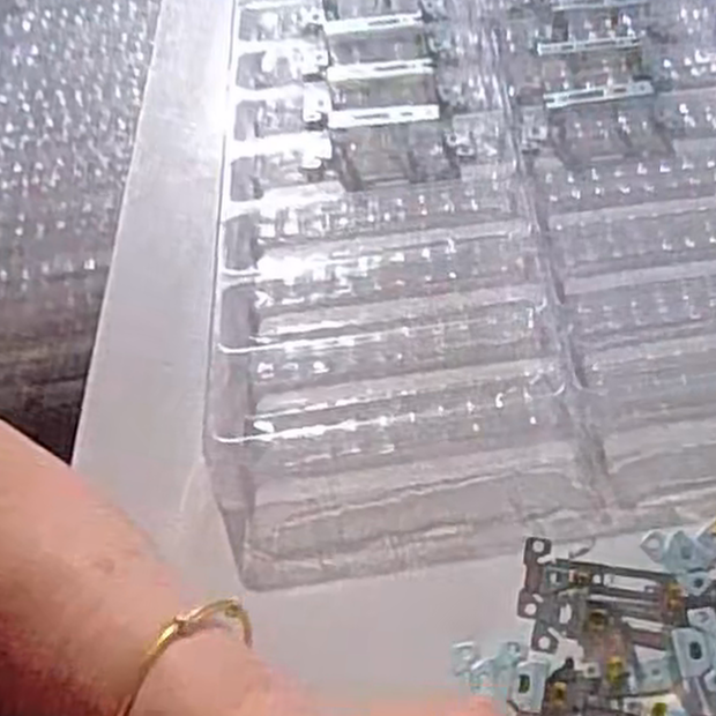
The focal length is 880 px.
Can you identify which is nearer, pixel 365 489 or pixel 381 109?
pixel 365 489

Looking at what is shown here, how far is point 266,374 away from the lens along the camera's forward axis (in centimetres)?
47.3

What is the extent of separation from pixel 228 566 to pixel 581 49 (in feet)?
1.36

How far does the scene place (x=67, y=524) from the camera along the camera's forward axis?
0.36 metres

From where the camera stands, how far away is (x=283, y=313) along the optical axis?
50.3 cm

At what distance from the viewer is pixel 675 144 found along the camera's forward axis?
539 millimetres

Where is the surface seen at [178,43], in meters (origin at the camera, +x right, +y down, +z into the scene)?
(-0.125, -0.232, 0.687)

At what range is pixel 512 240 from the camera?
50.9 cm

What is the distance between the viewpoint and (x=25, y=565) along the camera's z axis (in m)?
0.34

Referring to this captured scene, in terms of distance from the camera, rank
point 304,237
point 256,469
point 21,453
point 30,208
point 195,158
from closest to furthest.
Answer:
point 21,453 → point 256,469 → point 304,237 → point 195,158 → point 30,208

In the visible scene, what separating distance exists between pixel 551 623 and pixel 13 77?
2.264ft

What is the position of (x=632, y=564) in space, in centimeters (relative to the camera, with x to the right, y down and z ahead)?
(11.9, 8.9, 36.3)

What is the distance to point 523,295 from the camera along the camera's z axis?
48.5 centimetres

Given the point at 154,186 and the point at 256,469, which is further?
the point at 154,186

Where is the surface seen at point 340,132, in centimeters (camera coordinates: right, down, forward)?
(-0.7, -14.5, 57.9)

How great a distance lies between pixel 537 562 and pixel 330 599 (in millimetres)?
98

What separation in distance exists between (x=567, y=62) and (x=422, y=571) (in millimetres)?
378

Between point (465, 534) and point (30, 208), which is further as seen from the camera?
point (30, 208)

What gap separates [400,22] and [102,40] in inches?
12.81

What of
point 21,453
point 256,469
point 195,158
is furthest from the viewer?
point 195,158

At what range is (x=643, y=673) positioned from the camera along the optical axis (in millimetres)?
344

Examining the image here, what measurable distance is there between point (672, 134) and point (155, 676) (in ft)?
1.46

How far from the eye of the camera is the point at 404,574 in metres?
0.39
